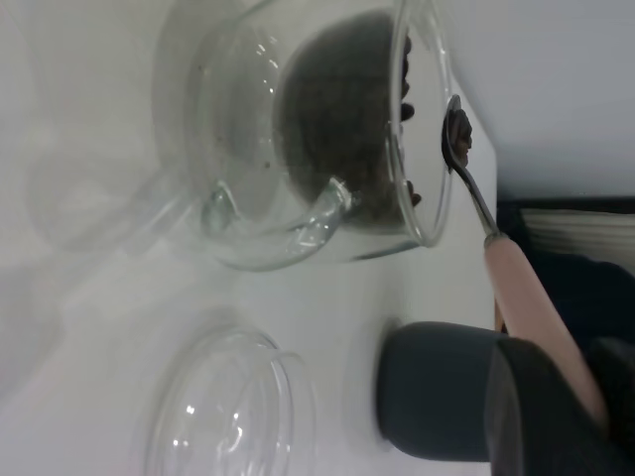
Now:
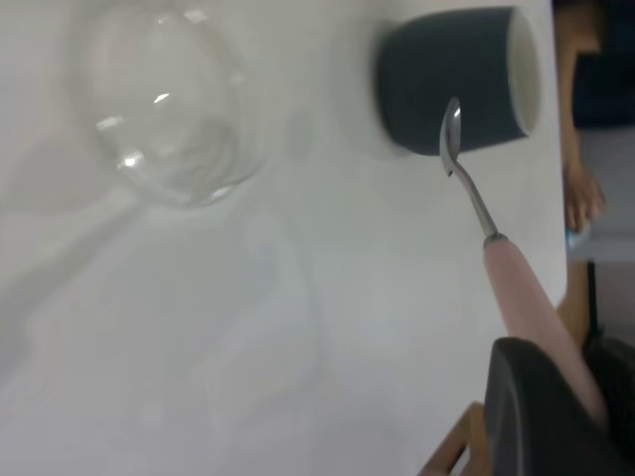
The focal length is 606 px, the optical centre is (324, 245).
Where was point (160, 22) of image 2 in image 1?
[221, 357]
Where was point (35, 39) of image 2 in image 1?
[112, 401]
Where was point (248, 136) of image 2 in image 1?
[269, 462]
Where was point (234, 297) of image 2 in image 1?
out of view
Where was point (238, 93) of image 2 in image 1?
[269, 416]
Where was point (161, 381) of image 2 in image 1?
out of view
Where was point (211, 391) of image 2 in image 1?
out of view
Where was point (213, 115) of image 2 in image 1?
[245, 447]
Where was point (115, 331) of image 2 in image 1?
out of view
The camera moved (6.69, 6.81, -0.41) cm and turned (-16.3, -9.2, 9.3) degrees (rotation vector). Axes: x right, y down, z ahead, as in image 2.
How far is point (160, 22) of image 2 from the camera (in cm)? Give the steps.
Same point in image 1: (221, 357)
Lens distortion: small
Corrected for the turn = (221, 357) rotated by (16.3, 9.2, -9.3) degrees = (325, 190)
Parallax in y = 190 − 22 = 168 px
Pixels from centre = 190 − 245 = -55 px
Depth = (focal length × move down − pixels from centre × move ahead) / parallax = (606 × 6.81 − (-55) × (-0.41)) / 168 = (4126.86 − 22.55) / 168 = 4104.31 / 168 = 24.4 cm
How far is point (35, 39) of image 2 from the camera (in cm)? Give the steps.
Same point in image 1: (112, 401)
Lens distortion: small
Corrected for the turn = (112, 401) rotated by (16.3, 9.2, -9.3) degrees = (234, 245)
Parallax in y = 245 − 39 = 206 px
Pixels from centre = 245 − 245 = 0 px
Depth = (focal length × move down − pixels from centre × move ahead) / parallax = (606 × 6.81 − 0 × (-0.41)) / 206 = (4126.86 − 0) / 206 = 4126.86 / 206 = 20.0 cm
